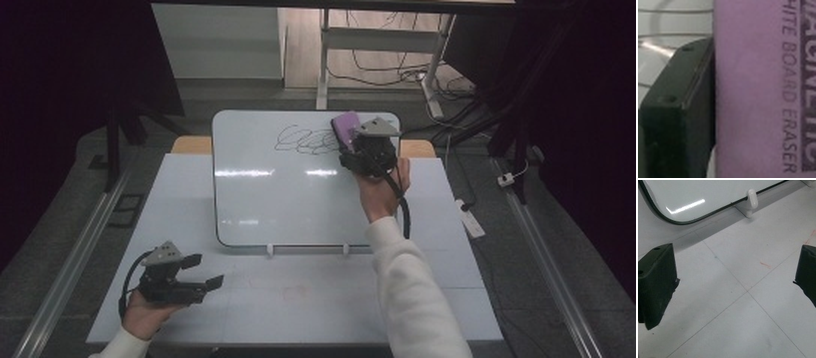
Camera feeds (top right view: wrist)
The distance between the lens and the purple magnetic whiteboard eraser at 809,11 is 8.6 centimeters.
In the comparison between the point at 778,161 and the point at 661,4, the closer to the camera is the point at 778,161.
The point at 801,2 lies at roughly 8.6 centimeters from the camera.
Measured from the camera, the point at 794,108 is 9.0 centimeters away.
The point at 774,45 lies at roughly 8.8 centimeters from the camera.
The point at 774,152 sits 9.3 centimeters from the camera.
The point at 809,108 is at a depth of 9.0 centimeters.
